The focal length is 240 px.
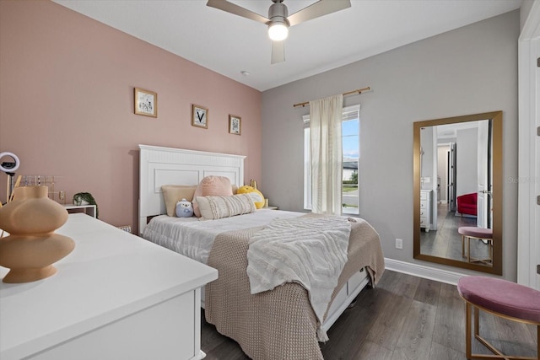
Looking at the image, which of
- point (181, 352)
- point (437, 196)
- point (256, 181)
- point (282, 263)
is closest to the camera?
point (181, 352)

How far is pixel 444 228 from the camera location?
277 centimetres

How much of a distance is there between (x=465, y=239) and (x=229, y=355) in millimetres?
2636

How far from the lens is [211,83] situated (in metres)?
3.61

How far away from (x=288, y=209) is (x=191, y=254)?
2273 mm

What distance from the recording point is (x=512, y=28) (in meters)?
2.30

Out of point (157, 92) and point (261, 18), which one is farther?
point (157, 92)

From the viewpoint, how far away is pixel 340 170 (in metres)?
3.39

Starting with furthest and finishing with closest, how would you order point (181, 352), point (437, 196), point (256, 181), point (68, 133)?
point (256, 181), point (437, 196), point (68, 133), point (181, 352)

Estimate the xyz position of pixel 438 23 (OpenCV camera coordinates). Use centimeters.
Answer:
(178, -166, 254)

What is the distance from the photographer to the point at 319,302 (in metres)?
1.40

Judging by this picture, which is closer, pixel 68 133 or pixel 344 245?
pixel 344 245

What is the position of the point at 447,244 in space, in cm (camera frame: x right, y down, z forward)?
(201, 73, 272)

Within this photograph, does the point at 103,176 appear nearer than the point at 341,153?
Yes

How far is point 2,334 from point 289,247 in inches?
49.2

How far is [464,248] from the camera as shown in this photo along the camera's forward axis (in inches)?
102

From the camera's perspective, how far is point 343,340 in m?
1.70

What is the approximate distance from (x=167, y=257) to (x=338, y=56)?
3343mm

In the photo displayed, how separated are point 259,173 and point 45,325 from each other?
4.03 meters

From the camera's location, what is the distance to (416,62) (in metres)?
2.84

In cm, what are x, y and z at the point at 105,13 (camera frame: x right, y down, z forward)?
(-165, -166, 240)

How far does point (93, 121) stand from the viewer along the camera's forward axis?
2479 millimetres

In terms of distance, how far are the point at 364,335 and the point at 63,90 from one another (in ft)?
11.0
